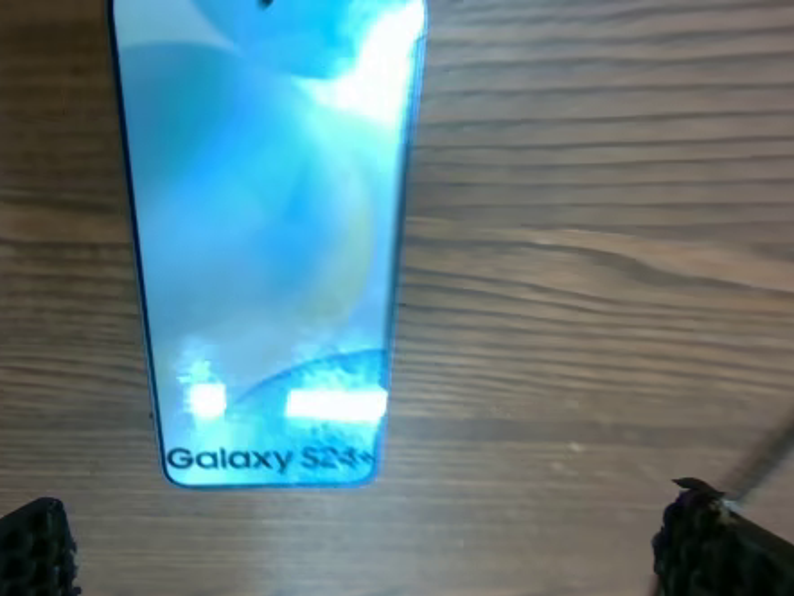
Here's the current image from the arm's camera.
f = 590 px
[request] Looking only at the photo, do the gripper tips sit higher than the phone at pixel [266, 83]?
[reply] No.
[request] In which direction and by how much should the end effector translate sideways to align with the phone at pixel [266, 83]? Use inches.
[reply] Maybe 0.8 inches to the left.
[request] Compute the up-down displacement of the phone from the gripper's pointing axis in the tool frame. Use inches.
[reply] 2.4 inches up relative to the gripper axis.
